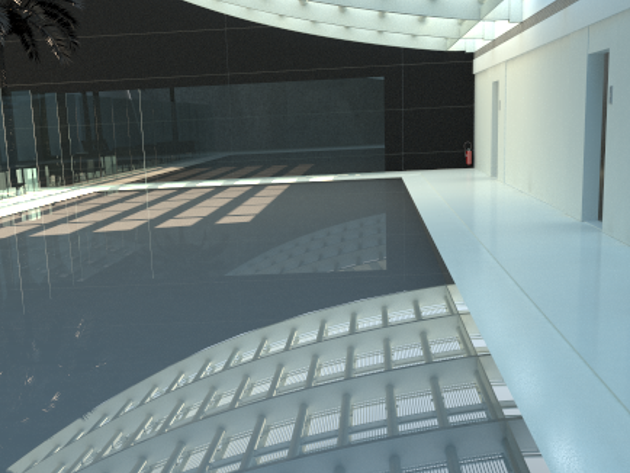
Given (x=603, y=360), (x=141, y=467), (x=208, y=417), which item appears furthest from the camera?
(x=603, y=360)

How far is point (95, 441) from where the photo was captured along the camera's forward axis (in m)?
6.87

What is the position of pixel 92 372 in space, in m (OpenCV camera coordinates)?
(-1.58, 0.93, 8.98)

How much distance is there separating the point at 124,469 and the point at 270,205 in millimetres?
20919

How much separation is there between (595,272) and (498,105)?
19.1 m

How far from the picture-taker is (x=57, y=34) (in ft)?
131

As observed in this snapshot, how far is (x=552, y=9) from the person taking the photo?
74.4ft

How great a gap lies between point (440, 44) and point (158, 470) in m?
33.7

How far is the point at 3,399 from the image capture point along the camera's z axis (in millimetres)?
8123

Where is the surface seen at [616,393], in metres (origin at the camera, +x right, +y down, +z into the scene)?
(1.74, 0.89, 7.39)

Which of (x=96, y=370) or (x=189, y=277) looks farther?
(x=189, y=277)

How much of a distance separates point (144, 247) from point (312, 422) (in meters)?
11.9

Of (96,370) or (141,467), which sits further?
(96,370)

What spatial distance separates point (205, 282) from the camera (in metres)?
14.1

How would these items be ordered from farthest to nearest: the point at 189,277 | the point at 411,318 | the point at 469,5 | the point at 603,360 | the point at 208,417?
the point at 469,5, the point at 189,277, the point at 411,318, the point at 603,360, the point at 208,417

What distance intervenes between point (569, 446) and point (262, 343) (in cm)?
396

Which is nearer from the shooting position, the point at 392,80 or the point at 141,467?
the point at 141,467

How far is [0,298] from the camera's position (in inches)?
530

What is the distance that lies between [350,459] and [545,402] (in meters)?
1.59

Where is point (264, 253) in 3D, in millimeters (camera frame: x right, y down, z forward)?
(-657, 221, 17064)

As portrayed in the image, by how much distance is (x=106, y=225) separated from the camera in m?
23.4

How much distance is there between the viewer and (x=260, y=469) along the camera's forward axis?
6160mm

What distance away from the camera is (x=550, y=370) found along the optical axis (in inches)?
327
